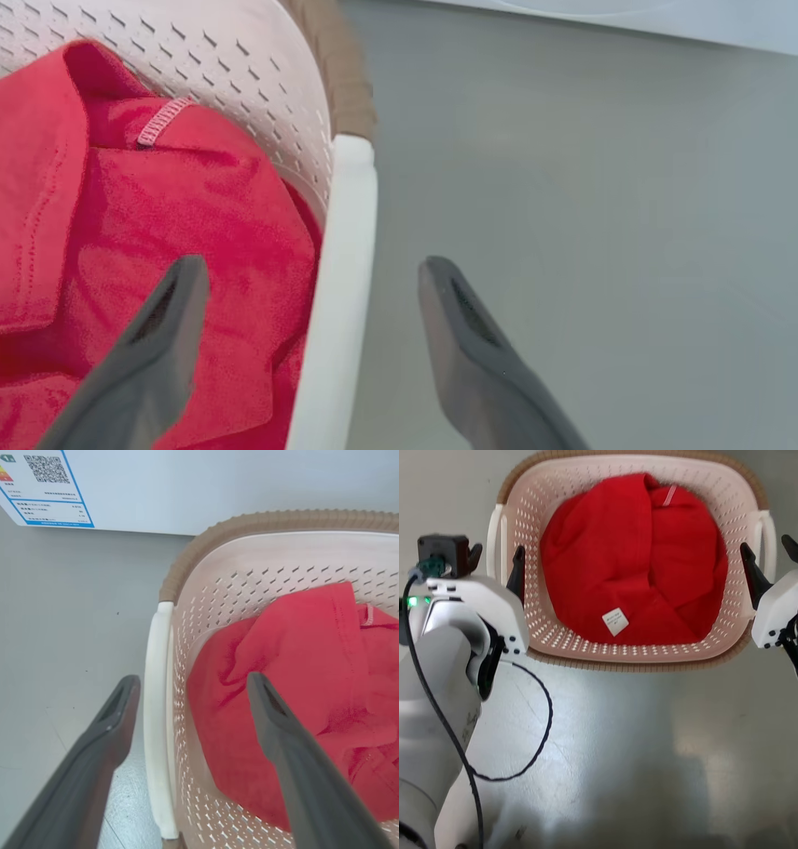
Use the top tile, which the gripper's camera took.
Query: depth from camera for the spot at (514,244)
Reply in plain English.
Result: It's about 23.9 centimeters away.
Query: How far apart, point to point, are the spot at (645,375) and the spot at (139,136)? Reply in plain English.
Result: They're about 21.6 centimeters apart.
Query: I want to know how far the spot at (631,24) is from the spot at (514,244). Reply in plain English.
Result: I get 10.1 centimeters.
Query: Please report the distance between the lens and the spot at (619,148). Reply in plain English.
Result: The spot at (619,148) sits about 24.4 centimeters away.
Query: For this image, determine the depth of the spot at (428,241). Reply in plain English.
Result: 23.7 centimeters or so.
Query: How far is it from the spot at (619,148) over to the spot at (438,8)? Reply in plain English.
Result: 10.1 centimeters or so.
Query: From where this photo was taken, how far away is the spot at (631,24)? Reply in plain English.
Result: Somewhere near 22.4 centimeters.
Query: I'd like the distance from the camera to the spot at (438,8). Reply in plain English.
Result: I'd estimate 24.6 centimeters.
